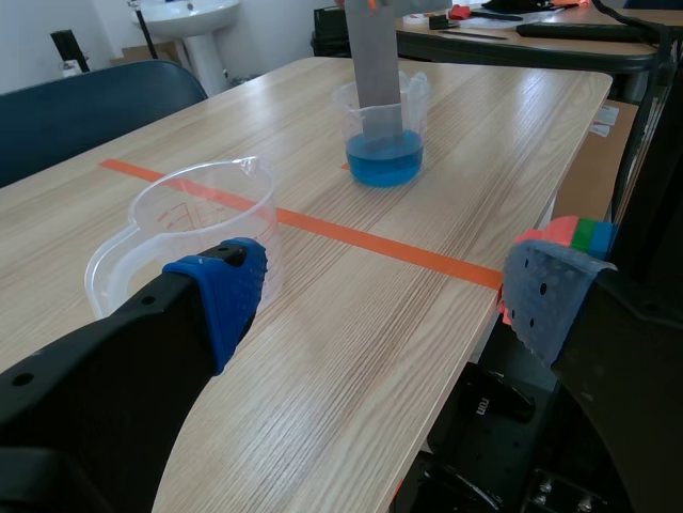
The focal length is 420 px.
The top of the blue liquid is 51 millimeters above the work surface.
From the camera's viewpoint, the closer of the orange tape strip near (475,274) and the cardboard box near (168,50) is the orange tape strip.
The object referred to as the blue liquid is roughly 73 millimeters long.
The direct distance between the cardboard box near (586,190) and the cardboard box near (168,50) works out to 2426 millimeters.
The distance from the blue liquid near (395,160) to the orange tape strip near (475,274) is 148 millimeters.
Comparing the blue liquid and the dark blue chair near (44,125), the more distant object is the dark blue chair.
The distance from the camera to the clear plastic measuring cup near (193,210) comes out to 301 millimeters.
